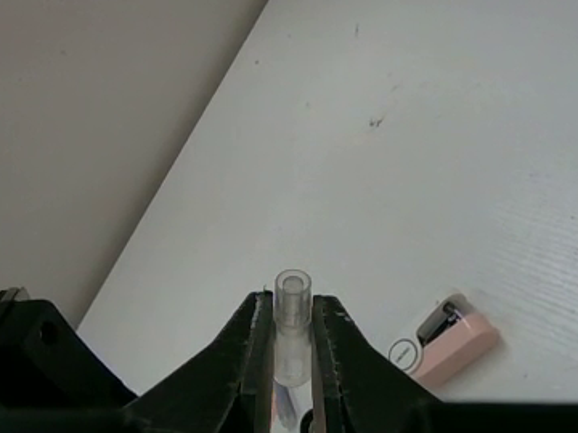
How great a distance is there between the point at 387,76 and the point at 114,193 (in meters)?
0.354

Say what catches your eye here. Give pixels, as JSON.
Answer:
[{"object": "thin clear pen", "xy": [293, 313]}]

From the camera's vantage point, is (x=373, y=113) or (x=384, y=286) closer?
(x=384, y=286)

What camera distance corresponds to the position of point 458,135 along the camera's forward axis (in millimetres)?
487

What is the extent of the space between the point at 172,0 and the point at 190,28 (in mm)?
37

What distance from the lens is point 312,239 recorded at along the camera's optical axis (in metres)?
0.540

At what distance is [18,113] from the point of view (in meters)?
0.657

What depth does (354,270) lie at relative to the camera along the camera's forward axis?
49.4cm

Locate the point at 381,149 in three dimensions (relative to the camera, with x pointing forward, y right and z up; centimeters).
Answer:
(53.6, 7.8, 5.6)

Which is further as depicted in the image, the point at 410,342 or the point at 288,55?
the point at 288,55

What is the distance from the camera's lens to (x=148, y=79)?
73.8cm

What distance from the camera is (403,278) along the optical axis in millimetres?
459

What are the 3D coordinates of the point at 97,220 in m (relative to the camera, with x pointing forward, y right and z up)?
(0.739, -0.224, -0.005)

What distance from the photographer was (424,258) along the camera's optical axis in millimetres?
454

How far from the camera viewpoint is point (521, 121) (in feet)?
1.488

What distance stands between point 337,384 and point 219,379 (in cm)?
1.7

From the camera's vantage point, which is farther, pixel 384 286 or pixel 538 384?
pixel 384 286

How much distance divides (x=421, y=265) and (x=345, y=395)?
378 mm
